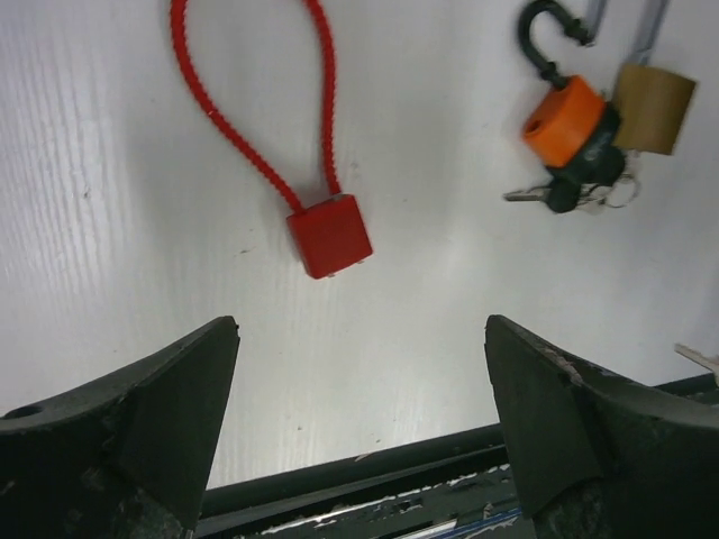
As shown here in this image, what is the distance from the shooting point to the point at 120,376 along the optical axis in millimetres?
94

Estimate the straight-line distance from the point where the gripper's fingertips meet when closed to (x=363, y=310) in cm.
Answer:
9.9

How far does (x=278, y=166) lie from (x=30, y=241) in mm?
104

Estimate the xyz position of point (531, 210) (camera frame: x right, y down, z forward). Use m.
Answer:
(0.101, -0.036, 0.267)

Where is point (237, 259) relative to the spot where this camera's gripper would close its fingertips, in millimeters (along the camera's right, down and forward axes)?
(-59, -23, 60)

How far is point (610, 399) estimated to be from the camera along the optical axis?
7.9 centimetres

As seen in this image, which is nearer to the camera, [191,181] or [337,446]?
[191,181]

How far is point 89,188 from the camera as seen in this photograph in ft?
0.57

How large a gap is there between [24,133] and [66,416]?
0.14 meters

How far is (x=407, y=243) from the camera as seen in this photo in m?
0.24

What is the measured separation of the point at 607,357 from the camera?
1.178 ft

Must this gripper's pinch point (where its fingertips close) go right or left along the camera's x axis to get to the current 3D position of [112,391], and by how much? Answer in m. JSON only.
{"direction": "left", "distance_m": 0.048}

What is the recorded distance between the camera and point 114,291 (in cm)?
19.3

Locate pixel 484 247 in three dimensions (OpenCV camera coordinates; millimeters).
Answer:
(71, -13, 264)

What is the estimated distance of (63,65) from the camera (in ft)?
0.52

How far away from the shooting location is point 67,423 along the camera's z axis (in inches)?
2.63

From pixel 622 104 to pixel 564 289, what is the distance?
12.3 cm

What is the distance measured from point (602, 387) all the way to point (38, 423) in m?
0.10

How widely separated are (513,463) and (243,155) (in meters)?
0.16

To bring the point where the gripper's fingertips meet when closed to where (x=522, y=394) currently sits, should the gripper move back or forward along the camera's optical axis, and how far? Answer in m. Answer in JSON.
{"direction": "back", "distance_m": 0.037}

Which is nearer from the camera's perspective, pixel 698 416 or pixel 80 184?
pixel 698 416

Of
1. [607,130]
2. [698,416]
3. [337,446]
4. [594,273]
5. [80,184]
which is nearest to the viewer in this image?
[698,416]

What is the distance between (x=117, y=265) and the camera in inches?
7.46

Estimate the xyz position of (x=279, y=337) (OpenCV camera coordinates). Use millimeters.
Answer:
(-47, 37, 234)

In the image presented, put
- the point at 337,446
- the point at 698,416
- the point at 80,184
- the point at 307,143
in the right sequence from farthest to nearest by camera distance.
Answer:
1. the point at 337,446
2. the point at 307,143
3. the point at 80,184
4. the point at 698,416

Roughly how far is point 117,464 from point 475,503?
0.35 metres

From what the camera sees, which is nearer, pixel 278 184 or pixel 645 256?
pixel 278 184
